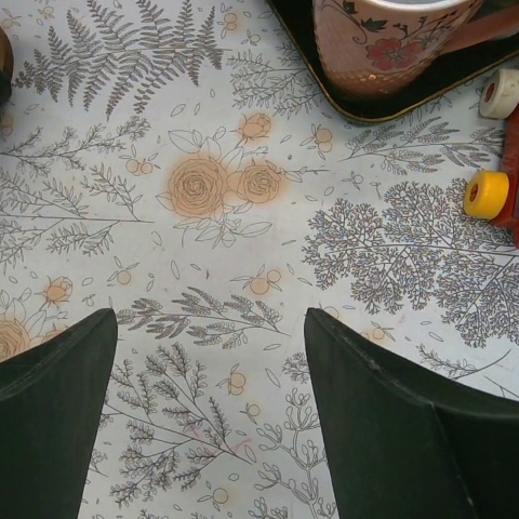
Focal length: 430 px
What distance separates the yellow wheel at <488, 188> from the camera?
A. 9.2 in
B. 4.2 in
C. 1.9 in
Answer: A
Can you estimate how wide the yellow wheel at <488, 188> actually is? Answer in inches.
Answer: 0.9 in.
